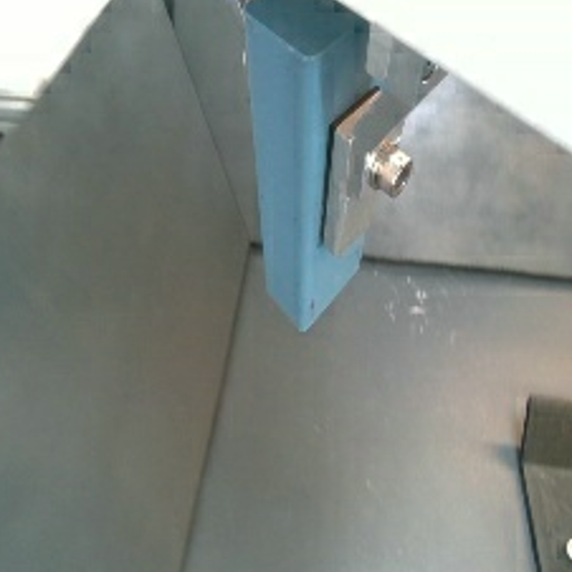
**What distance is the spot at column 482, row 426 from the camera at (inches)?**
approx. 13.0 inches

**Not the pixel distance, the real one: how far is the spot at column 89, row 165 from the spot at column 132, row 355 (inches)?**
approx. 4.5 inches

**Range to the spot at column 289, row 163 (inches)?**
approx. 4.8 inches

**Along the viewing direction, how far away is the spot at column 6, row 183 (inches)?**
approx. 10.0 inches

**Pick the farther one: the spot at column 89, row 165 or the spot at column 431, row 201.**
the spot at column 431, row 201

